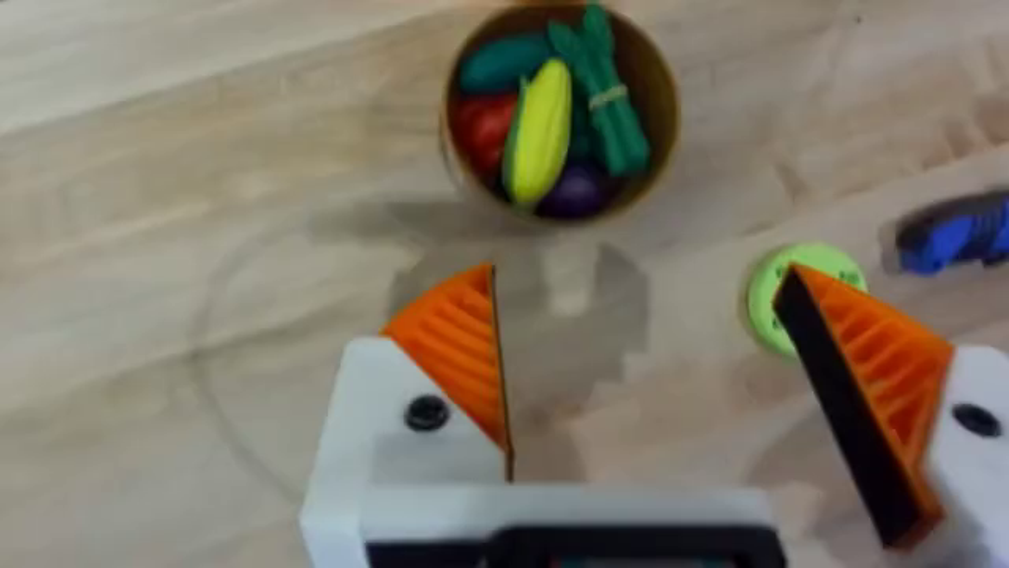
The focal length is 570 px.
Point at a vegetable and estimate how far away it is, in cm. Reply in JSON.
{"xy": [538, 130], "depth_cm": 35.5}
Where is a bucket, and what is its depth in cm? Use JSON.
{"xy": [655, 71], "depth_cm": 37.9}
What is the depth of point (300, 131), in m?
0.43
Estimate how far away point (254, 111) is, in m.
0.43
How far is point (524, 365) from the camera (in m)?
0.43
